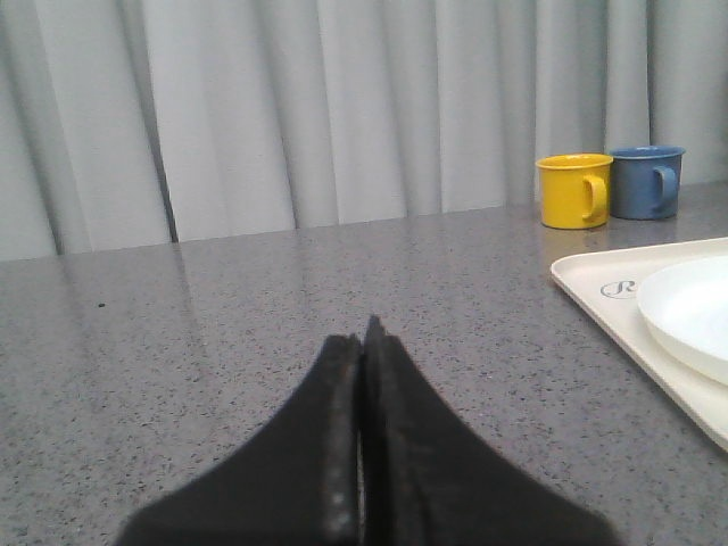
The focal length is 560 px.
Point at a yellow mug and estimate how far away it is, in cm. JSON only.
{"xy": [575, 179], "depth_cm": 57.1}
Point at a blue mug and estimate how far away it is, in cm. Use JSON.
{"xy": [645, 171], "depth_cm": 58.3}
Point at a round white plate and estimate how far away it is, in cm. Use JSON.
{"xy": [680, 298], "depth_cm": 38.1}
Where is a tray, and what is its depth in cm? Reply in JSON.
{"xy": [603, 281], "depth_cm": 44.1}
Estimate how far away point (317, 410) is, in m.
0.09
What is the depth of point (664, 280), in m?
0.39
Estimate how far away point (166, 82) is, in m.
0.67
